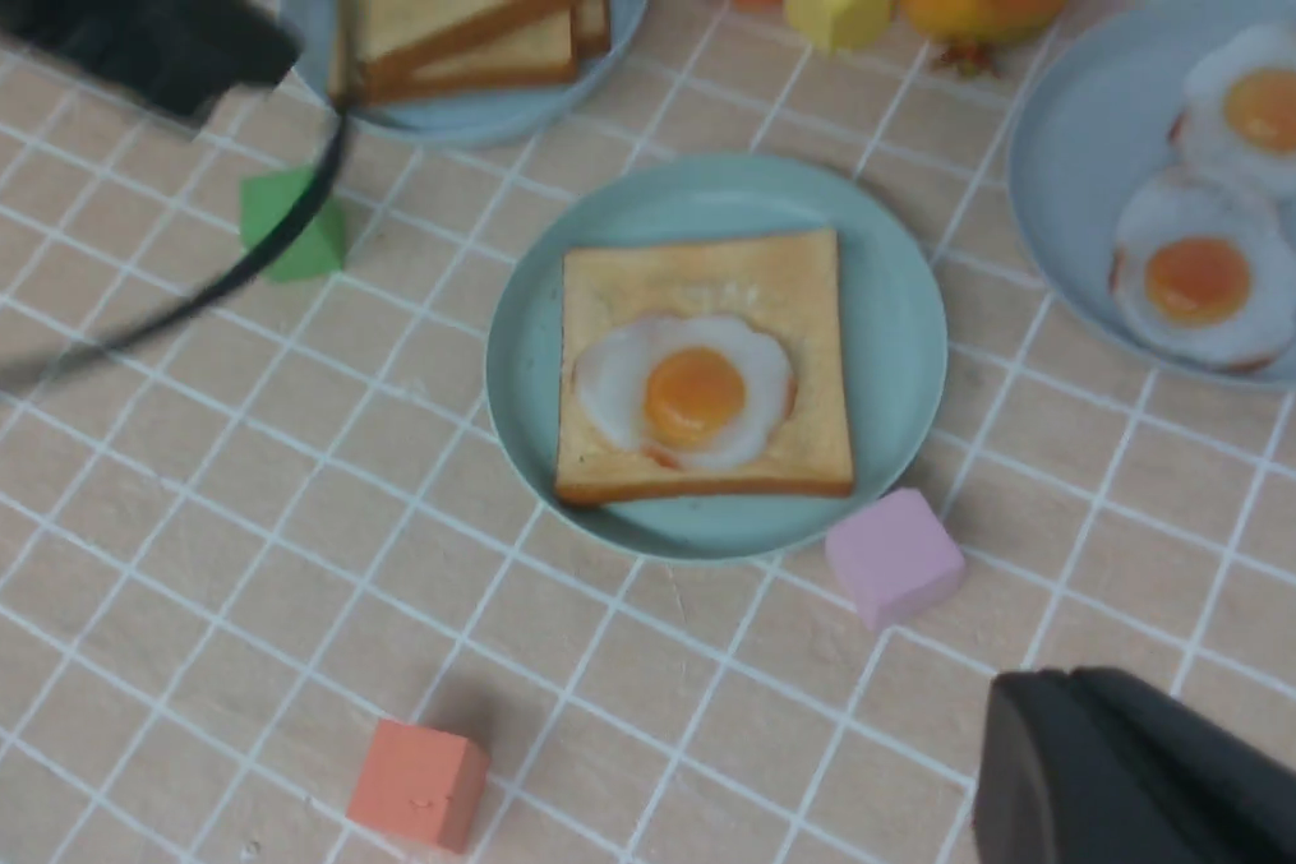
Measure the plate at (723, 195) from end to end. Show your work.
Actual size ≈ 18.7 cm
Edges: (496, 428), (937, 289)
Size in pixels = √((937 − 496)² + (428 − 289)²) = 462 px
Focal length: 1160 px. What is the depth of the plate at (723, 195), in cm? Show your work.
Distance = focal length × actual size ÷ size in pixels = 1160 × 18.7 ÷ 462 = 47.0 cm
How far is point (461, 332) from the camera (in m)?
0.515
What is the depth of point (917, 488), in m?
0.454
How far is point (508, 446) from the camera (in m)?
0.469
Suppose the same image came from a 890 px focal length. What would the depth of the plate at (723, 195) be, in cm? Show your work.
Distance = focal length × actual size ÷ size in pixels = 890 × 18.7 ÷ 462 = 36.0 cm
